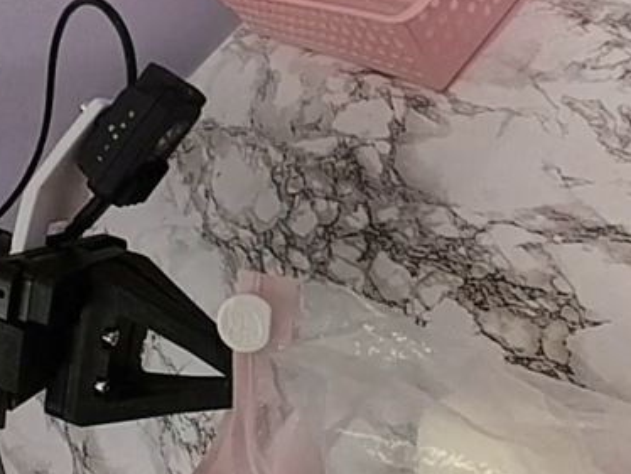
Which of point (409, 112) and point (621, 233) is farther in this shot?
point (409, 112)

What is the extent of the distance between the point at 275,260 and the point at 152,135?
23.0 cm

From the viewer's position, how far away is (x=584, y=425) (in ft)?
0.853

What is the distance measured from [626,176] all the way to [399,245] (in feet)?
0.504

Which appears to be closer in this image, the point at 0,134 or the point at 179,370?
the point at 179,370

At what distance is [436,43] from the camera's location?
39.1cm

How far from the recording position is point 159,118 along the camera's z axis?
8.01 inches

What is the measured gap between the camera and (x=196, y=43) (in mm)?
695

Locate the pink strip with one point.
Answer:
(274,461)

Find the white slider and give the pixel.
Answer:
(252, 323)

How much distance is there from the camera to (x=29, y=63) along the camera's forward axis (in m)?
0.583

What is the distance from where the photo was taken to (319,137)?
470 mm

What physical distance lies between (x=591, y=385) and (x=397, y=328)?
12.1 centimetres

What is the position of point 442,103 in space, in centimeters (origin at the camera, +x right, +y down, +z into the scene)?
(9.5, -9.9, 42.0)

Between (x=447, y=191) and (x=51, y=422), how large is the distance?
0.388 meters

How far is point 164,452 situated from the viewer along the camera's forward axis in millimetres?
388

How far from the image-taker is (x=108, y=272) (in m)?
0.209

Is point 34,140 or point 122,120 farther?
point 34,140

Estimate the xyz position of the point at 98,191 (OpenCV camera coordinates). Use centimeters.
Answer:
(-8.0, -1.7, 20.5)
